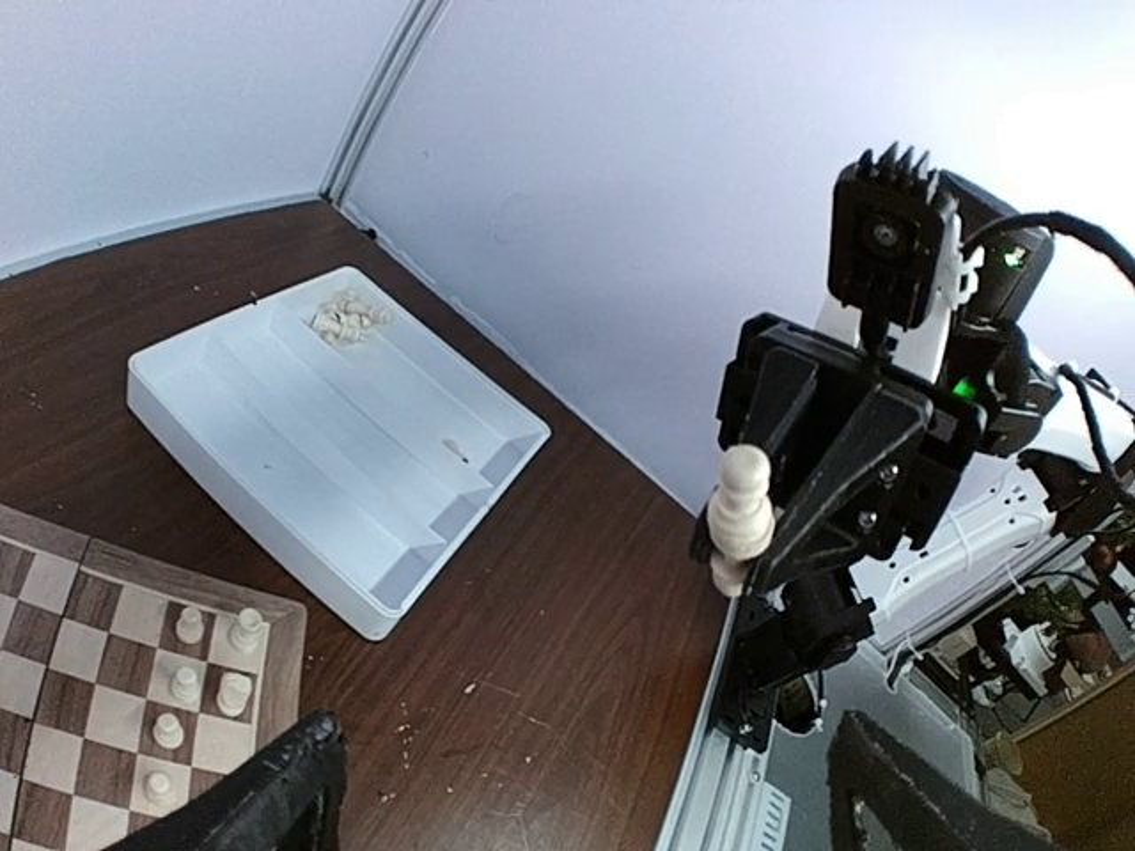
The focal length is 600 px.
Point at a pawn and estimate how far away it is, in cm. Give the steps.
Position in the image: (738, 515)
Endpoints: (708, 503), (770, 503)
Size in pixels = 770 − 708 = 62 px
Physical size ≈ 1.6 cm
Distance from the camera = focal length × physical size ÷ size in pixels = 600 × 1.6 ÷ 62 = 15.5 cm
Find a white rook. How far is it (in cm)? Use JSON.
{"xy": [234, 692], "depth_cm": 24.8}
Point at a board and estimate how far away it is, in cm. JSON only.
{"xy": [93, 651], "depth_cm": 22.8}
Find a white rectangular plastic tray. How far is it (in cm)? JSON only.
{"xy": [360, 456], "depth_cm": 46.1}
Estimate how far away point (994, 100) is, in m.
0.446
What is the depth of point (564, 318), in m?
0.721
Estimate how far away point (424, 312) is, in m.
0.649
